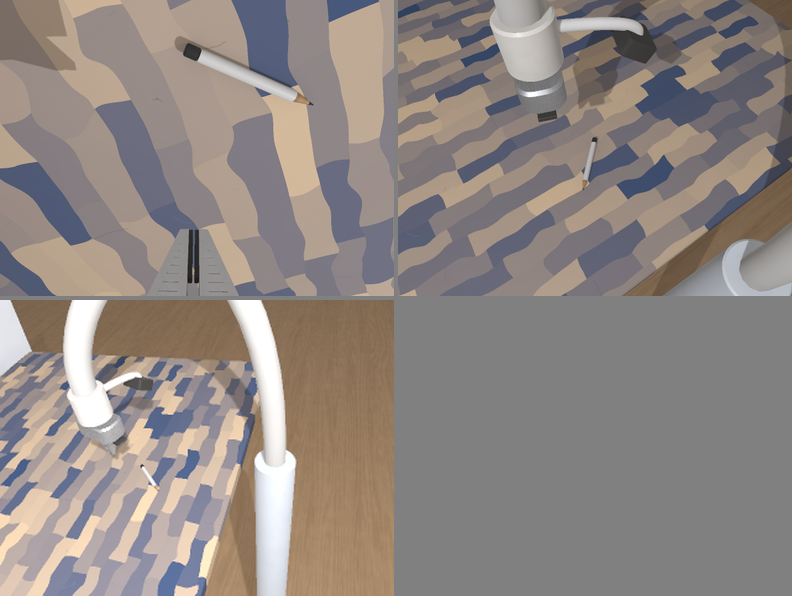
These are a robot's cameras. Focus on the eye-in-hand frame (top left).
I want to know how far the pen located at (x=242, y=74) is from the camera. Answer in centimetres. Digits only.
18.7
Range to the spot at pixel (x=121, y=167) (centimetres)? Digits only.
23.2
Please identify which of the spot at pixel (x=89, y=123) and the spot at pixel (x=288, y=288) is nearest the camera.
spot at pixel (x=89, y=123)
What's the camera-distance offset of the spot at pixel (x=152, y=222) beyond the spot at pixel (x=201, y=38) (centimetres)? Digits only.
8.2
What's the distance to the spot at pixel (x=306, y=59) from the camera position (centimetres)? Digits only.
19.2
